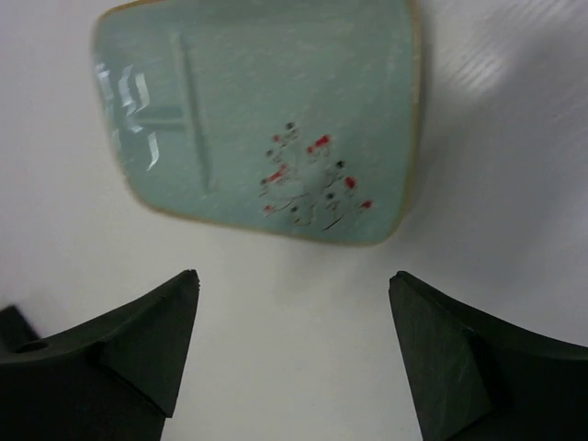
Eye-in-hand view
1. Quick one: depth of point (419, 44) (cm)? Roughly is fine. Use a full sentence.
Looking through the camera, point (419, 44) is about 16 cm away.
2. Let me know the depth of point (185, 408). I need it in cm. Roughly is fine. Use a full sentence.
Point (185, 408) has a depth from the camera of 42 cm.
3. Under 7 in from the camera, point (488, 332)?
Yes.
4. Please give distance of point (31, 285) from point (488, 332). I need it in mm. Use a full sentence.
The 3D distance between point (31, 285) and point (488, 332) comes to 577 mm.
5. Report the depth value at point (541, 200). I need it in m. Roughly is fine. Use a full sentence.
The z-distance from the camera to point (541, 200) is 0.17 m.
